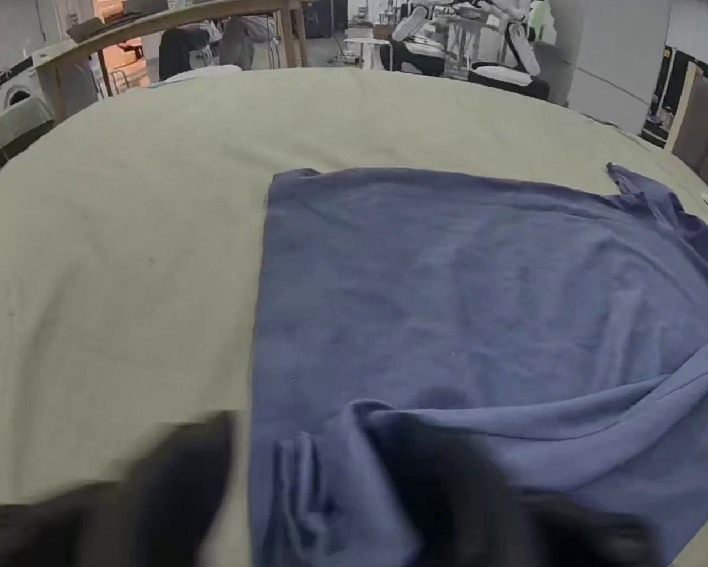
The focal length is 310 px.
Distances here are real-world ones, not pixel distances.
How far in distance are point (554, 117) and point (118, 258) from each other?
0.807 meters

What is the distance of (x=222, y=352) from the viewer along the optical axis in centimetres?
14.7

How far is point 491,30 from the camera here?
7.689 feet

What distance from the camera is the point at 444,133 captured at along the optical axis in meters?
0.367

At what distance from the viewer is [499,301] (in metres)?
0.182

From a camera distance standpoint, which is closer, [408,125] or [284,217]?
[284,217]

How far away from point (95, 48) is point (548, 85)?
10.707 ft

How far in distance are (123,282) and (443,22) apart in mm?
3947

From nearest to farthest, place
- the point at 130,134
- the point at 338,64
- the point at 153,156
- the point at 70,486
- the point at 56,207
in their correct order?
the point at 70,486, the point at 56,207, the point at 153,156, the point at 130,134, the point at 338,64

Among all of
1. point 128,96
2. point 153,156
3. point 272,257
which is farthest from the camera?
point 128,96

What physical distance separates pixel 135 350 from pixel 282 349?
8.4 cm

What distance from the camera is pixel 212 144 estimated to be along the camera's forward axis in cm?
31.9

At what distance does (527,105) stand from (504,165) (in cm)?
44.8

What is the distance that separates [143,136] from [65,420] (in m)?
0.414

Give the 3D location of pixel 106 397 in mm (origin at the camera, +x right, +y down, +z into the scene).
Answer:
(-125, 60, 120)

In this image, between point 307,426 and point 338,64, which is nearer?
point 307,426

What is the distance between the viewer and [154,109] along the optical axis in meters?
0.460

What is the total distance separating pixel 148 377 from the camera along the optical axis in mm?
132

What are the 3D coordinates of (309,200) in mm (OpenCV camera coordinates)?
(-34, -66, 240)

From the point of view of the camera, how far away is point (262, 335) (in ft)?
0.511

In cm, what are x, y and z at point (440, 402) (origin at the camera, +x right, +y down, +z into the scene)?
(4.1, 5.5, 13.8)

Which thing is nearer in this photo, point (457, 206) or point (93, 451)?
point (93, 451)

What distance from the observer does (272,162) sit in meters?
0.285
